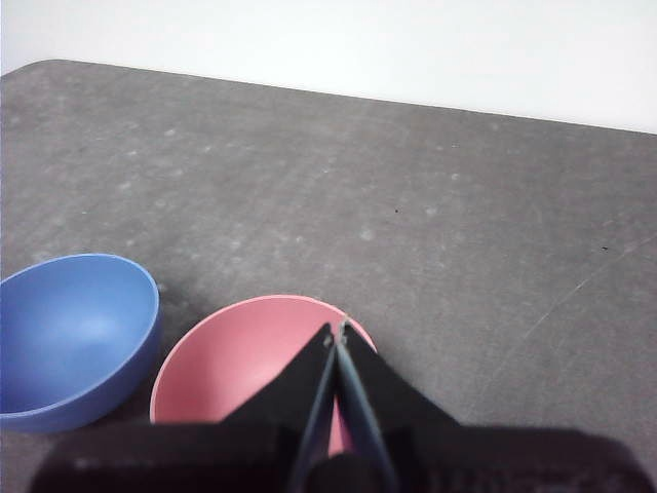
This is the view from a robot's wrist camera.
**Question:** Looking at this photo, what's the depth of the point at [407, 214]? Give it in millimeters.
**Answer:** 542 millimeters

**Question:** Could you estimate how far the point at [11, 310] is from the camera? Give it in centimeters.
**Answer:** 36.8 centimeters

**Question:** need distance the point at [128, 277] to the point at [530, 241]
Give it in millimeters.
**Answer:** 402 millimeters

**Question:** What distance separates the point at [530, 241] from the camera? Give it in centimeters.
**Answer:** 50.4 centimeters

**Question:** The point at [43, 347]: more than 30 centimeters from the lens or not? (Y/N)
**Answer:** Y

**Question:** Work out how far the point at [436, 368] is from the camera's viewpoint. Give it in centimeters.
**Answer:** 39.0 centimeters

